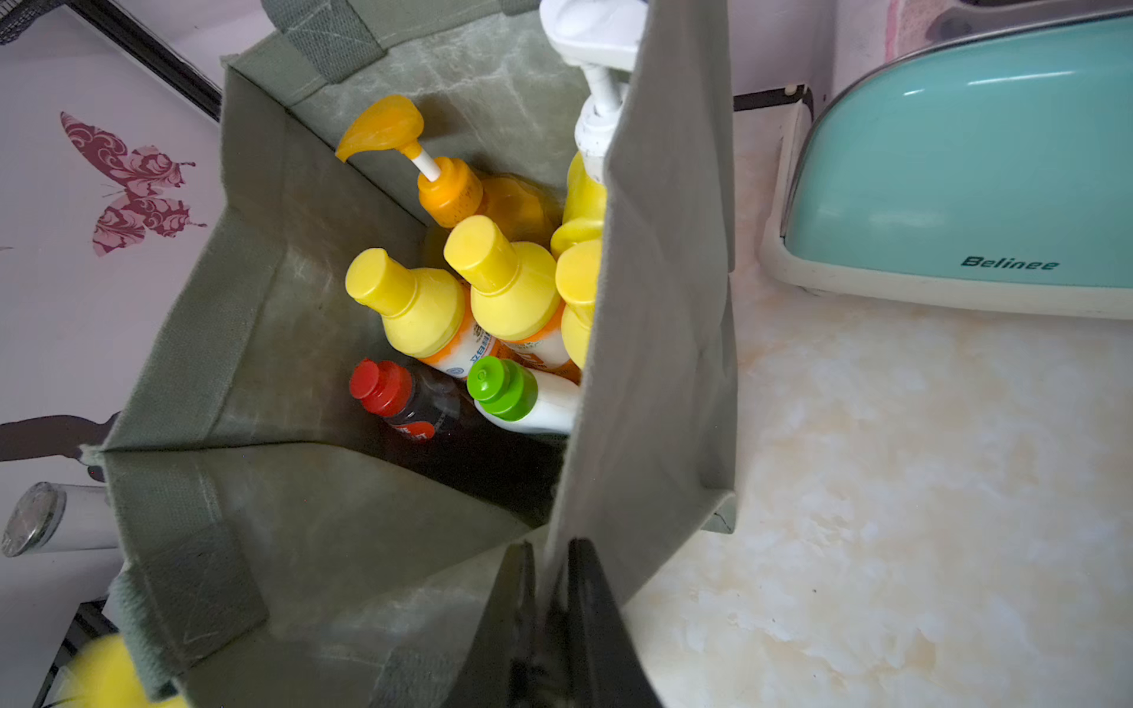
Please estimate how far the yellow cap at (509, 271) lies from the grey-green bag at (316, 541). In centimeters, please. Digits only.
14.6

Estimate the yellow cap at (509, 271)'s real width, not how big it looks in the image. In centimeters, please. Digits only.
4.6

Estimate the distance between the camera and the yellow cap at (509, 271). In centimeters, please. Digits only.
20.1

